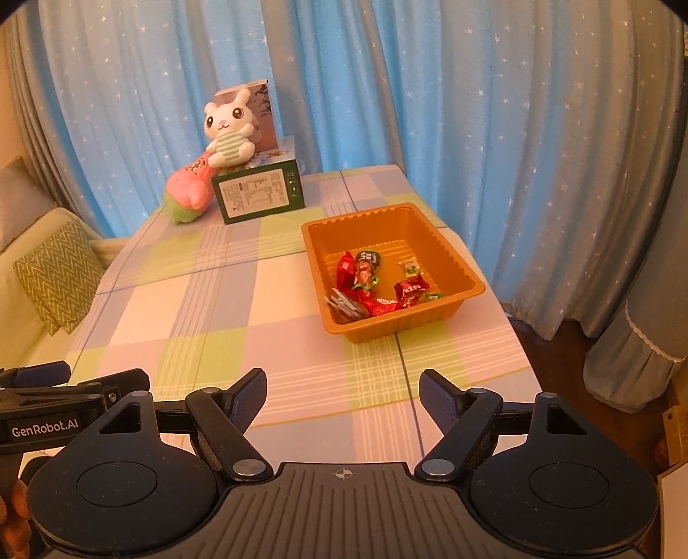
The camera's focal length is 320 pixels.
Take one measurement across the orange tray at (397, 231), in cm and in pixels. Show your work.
Actual size ≈ 21.3 cm
Edges: (314, 287), (458, 254)
Size in the image = sqrt((458 - 314)^2 + (287 - 254)^2) = 148 px
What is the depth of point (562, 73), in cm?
60.6
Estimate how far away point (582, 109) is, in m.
0.657
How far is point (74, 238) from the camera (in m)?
1.053
